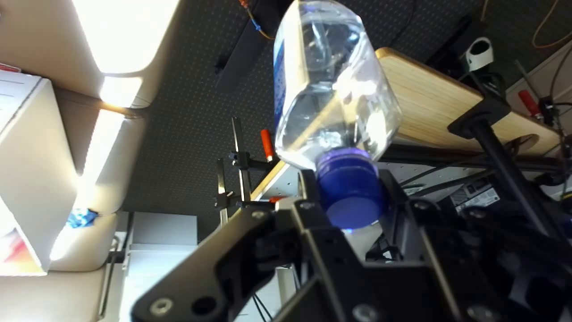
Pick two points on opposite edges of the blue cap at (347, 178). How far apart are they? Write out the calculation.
Physical size ≈ 4.2 cm
Endpoints: (342, 148), (357, 228)
Size in pixels = √((357 - 342)² + (228 - 148)²) = 81 px
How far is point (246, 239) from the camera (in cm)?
10.5
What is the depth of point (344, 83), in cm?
18.2
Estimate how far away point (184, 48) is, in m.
1.183
